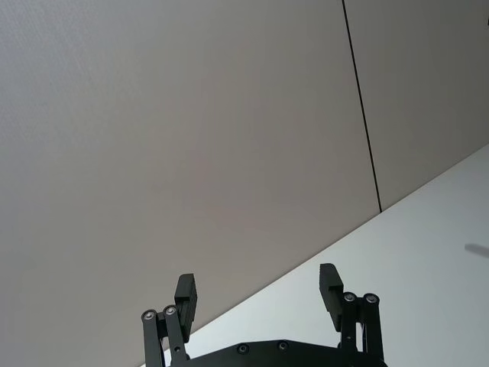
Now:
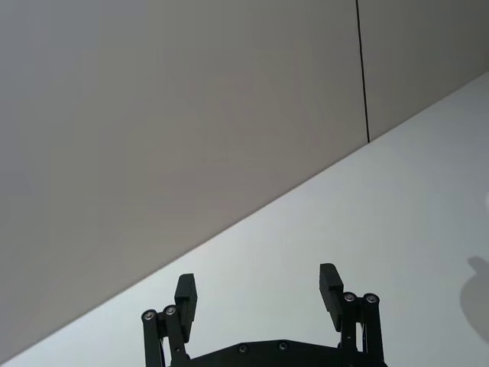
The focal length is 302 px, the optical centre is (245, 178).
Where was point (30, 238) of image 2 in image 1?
[35, 319]
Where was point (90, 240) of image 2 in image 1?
[95, 319]
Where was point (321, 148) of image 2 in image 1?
[332, 219]
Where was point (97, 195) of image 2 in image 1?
[106, 272]
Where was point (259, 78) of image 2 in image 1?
[267, 155]
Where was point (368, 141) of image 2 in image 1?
[380, 211]
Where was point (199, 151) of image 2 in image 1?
[208, 226]
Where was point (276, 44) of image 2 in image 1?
[283, 124]
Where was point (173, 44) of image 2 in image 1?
[187, 128]
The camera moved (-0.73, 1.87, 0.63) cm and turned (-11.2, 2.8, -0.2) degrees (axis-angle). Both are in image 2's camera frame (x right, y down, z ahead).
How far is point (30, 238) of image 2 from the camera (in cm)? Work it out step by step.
Same point in image 1: (35, 319)
Lens distortion: small
Corrected for the turn = (35, 319) rotated by (11.2, -2.8, 0.2) degrees = (27, 255)
Shift in y = 255 - 238 = 17 px
Pixels from centre = 255 - 178 = 77 px
Depth = (focal length · move down - pixels from centre · move ahead) / shift = (302 · 1.87 - 77 · 0.63) / 17 = (564.74 - 48.51) / 17 = 516.23 / 17 = 30.4 cm
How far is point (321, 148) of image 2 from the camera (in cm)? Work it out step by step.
Same point in image 1: (332, 219)
Lens distortion: small
Corrected for the turn = (332, 219) rotated by (11.2, -2.8, 0.2) degrees = (316, 160)
Shift in y = 160 - 148 = 12 px
Pixels from centre = 160 - 178 = -18 px
Depth = (focal length · move down - pixels from centre · move ahead) / shift = (302 · 1.87 - (-18) · 0.63) / 12 = (564.74 - (-11.34)) / 12 = 576.08 / 12 = 48.0 cm
